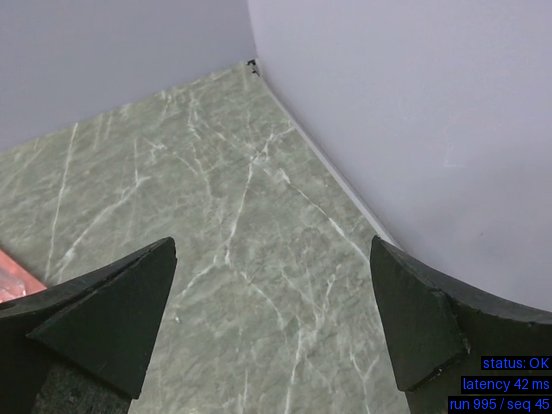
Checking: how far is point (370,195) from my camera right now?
0.455 meters
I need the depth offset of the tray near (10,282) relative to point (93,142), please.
-0.138 meters
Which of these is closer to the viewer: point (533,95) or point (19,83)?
point (533,95)
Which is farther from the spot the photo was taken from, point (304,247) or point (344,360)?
point (304,247)
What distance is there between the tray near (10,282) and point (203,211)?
0.258 meters
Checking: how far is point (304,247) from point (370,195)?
0.117 meters
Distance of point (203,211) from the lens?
0.467 meters
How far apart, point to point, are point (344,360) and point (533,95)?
0.283 meters
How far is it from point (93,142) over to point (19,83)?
0.133 meters
